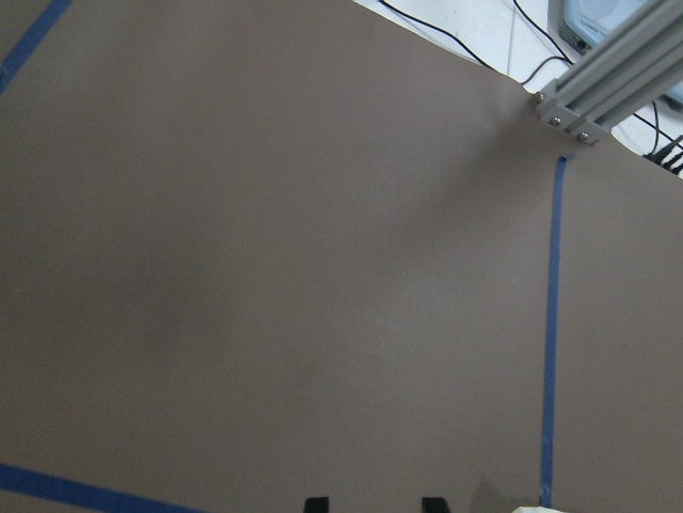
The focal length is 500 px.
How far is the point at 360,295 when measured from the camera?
32.0cm

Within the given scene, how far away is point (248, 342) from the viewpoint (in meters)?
0.282

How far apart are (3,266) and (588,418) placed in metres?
0.378

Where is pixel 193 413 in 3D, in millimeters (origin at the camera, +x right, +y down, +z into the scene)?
(-77, 80, 258)

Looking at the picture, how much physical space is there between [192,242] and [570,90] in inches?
13.17

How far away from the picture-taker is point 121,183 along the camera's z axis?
28.7cm

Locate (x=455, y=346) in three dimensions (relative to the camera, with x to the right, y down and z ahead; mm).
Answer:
(76, 58, 333)

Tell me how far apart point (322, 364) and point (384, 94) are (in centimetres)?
22.2

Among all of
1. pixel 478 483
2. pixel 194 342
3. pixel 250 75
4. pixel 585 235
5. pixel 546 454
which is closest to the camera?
pixel 194 342

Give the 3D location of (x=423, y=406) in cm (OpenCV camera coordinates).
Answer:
(5.0, 9.1, 30.8)

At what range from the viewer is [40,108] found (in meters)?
0.285

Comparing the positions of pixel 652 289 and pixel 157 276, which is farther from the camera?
pixel 652 289

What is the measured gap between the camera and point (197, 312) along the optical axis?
277 millimetres

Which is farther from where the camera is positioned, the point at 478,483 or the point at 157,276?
the point at 478,483

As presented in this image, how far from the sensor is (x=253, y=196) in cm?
31.7

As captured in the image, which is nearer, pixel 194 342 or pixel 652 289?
pixel 194 342

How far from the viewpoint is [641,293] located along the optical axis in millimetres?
425

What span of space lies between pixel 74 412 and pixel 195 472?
0.215ft

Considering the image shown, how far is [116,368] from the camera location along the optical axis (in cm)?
25.2

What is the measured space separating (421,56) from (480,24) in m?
0.293

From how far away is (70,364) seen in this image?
0.244m

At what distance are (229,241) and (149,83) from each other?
0.117m

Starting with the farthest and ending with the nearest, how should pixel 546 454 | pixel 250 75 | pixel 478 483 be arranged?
1. pixel 250 75
2. pixel 546 454
3. pixel 478 483
